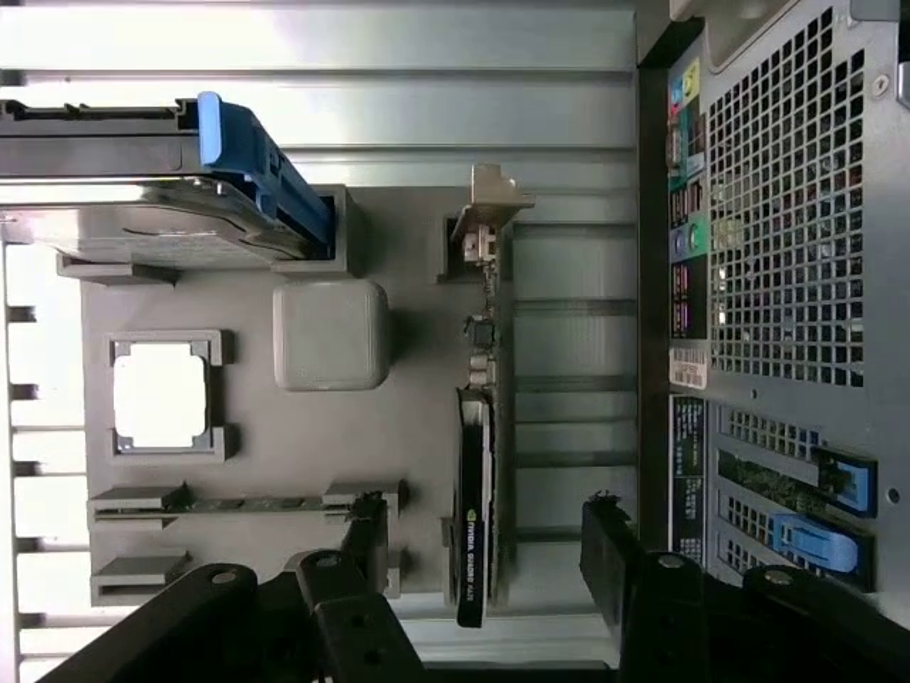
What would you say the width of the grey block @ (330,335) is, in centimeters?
3.0 cm
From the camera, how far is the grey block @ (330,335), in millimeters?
144 mm
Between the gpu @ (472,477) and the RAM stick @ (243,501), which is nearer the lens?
the gpu
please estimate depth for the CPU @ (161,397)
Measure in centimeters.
26.7 cm
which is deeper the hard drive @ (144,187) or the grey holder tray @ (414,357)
the grey holder tray
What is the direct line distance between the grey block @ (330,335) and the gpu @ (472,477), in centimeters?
9.4 cm
